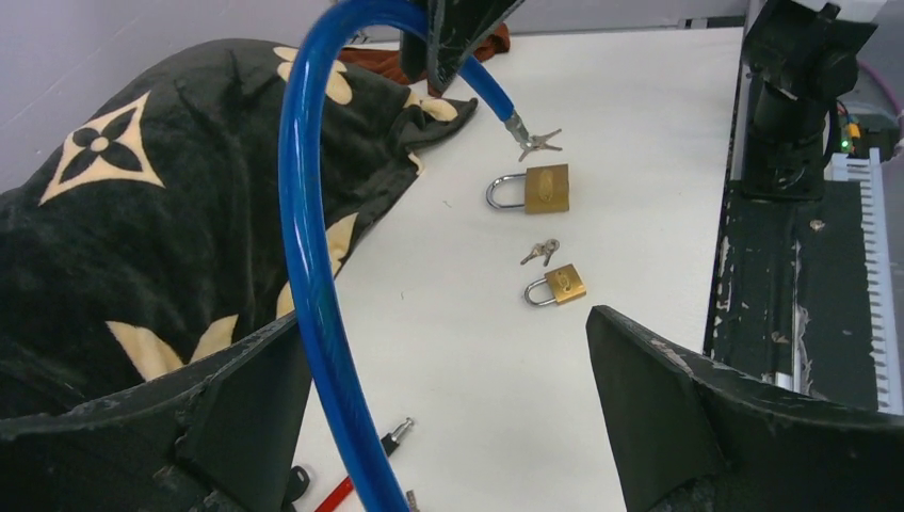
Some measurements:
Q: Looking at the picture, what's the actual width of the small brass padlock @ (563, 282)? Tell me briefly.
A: It's about 36mm across.
